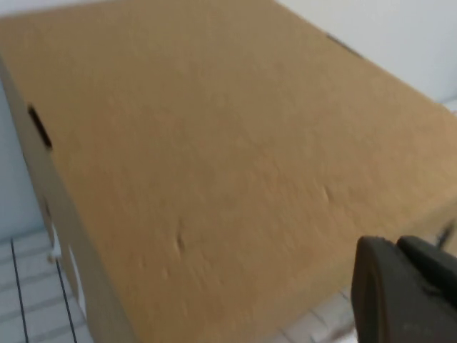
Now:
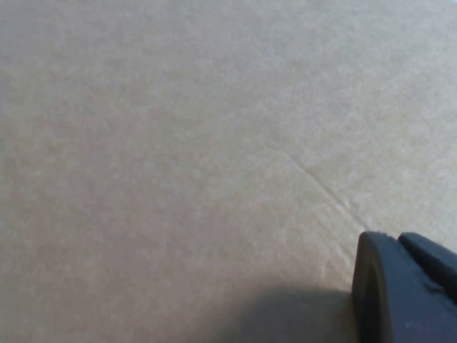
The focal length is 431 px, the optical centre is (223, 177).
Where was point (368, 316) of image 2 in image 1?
on the gripper
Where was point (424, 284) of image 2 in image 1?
on the gripper
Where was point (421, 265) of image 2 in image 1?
on the gripper
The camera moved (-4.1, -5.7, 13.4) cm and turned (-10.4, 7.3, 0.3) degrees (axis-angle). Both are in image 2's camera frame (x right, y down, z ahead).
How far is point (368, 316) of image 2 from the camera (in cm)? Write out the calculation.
Same point in image 1: it moves with the camera, so can't triangulate
Depth ≈ 10.4 cm
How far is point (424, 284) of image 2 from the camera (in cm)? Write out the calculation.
Same point in image 1: it moves with the camera, so can't triangulate
Depth ≈ 9.0 cm
